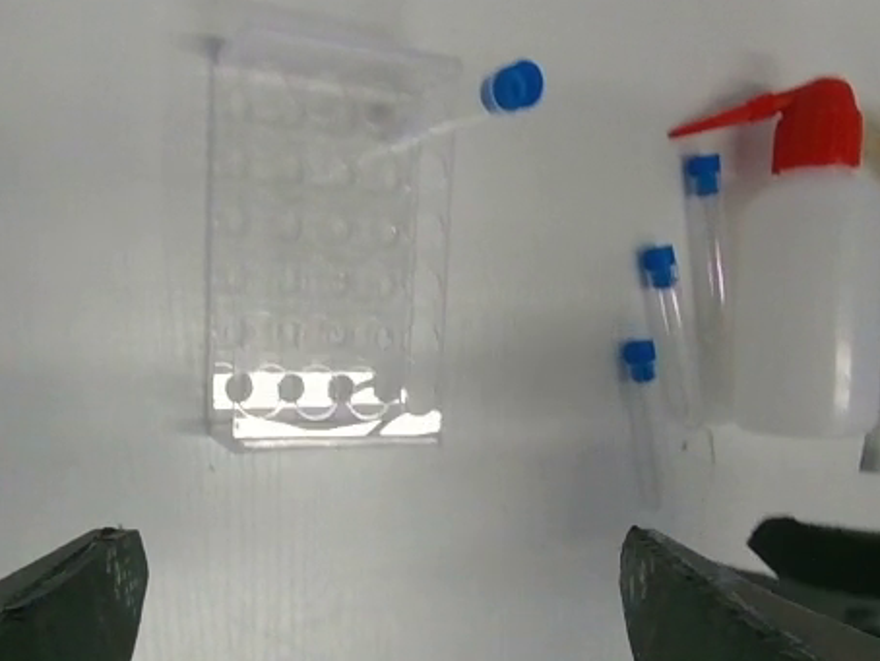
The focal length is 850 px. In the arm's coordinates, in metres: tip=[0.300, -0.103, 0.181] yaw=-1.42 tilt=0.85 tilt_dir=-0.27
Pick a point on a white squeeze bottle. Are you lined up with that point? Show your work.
White squeeze bottle: at (813, 247)
Going straight down, the gripper lands at: (191, 443)
Offset right in the image ≈ 0.247 m
Offset up in the image ≈ 0.076 m
Image right, in the arm's axes = (cos(yaw), sin(yaw)) = (cos(-1.42), sin(-1.42)) = (0.150, -0.989)
Image up, in the arm's axes = (-sin(yaw), cos(yaw)) = (0.989, 0.150)
Move = offset right · image right + offset up · image up = 0.247 · (0.150, -0.989) + 0.076 · (0.989, 0.150) = (0.112, -0.233) m
Goal = tip + move = (0.300, -0.103) + (0.112, -0.233) = (0.412, -0.336) m
Length of the move = √(0.112² + (-0.233)²) = 0.259 m
Lined up (within 0.02 m)? 0.259 ≥ 0.02, so no
